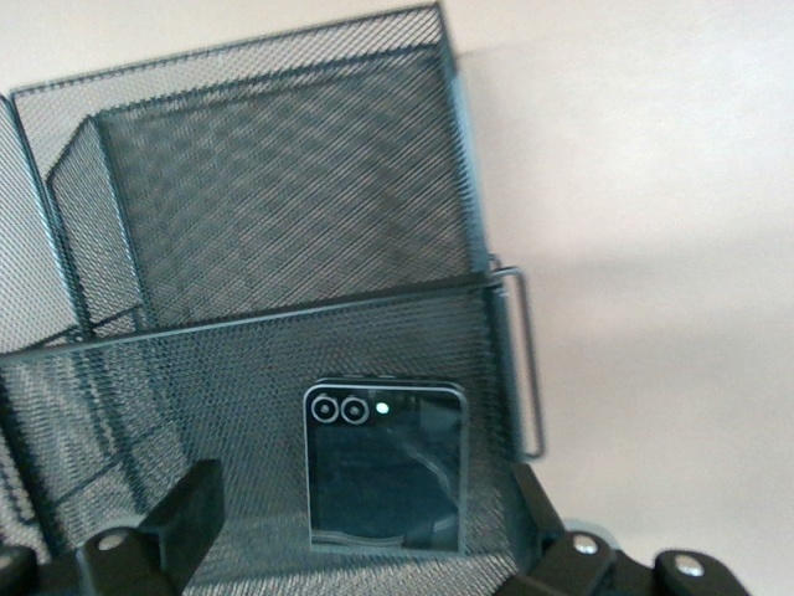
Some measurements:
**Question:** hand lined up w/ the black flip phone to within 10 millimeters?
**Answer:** nope

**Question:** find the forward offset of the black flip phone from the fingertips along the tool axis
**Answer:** 49 millimeters

